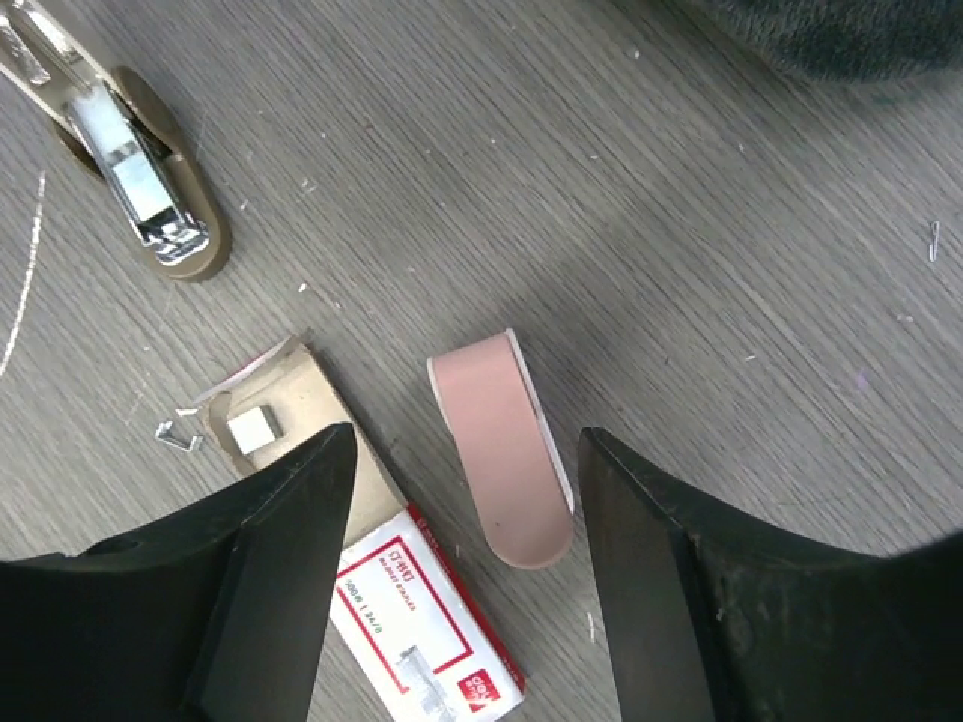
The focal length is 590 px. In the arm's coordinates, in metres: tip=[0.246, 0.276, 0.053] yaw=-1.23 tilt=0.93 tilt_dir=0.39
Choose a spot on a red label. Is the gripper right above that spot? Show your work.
Red label: pixel (479, 691)
Where the gripper would land: (465, 437)
Offset right in the picture ≈ 0.002 m
Offset up in the picture ≈ -0.078 m
Picture right, in the arm's axes = (cos(yaw), sin(yaw)) = (cos(-1.23), sin(-1.23)) = (0.334, -0.942)
Picture up, in the arm's axes = (-sin(yaw), cos(yaw)) = (0.942, 0.334)
Move = offset right · picture right + offset up · picture up = 0.002 · (0.334, -0.942) + (-0.078) · (0.942, 0.334) = (-0.073, -0.028) m
Target = tip + move = (0.246, 0.276) + (-0.073, -0.028) = (0.173, 0.248) m
Length of the move = √((-0.073)² + (-0.028)²) = 0.078 m
Lined up (within 0.02 m)? 0.078 ≥ 0.02, so no
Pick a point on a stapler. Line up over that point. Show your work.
Stapler: pixel (118, 128)
Where the gripper would land: (465, 437)
Offset right in the picture ≈ -0.108 m
Offset up in the picture ≈ 0.093 m
Picture right, in the arm's axes = (cos(yaw), sin(yaw)) = (cos(-1.23), sin(-1.23)) = (0.334, -0.942)
Picture up, in the arm's axes = (-sin(yaw), cos(yaw)) = (0.942, 0.334)
Move = offset right · picture right + offset up · picture up = -0.108 · (0.334, -0.942) + 0.093 · (0.942, 0.334) = (0.052, 0.133) m
Target = tip + move = (0.246, 0.276) + (0.052, 0.133) = (0.298, 0.409) m
Length of the move = √(0.052² + 0.133²) = 0.143 m
Already lined up (within 0.02 m)? 0.143 ≥ 0.02, so no
